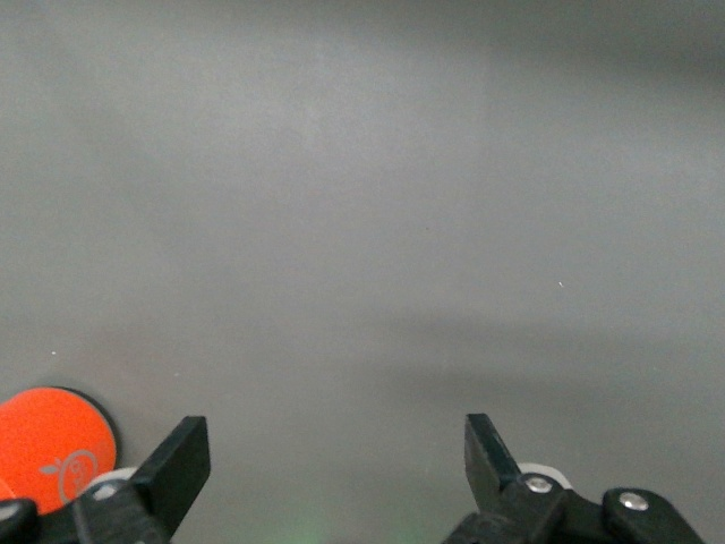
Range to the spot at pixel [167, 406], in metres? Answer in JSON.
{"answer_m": 0.646}

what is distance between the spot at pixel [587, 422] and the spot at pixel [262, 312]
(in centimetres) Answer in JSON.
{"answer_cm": 47.9}

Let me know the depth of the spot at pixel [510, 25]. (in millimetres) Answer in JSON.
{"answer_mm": 528}

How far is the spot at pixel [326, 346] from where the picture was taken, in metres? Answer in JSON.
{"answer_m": 0.613}

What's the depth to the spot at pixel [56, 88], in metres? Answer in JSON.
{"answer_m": 0.574}

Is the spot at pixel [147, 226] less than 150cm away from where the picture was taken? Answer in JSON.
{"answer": true}

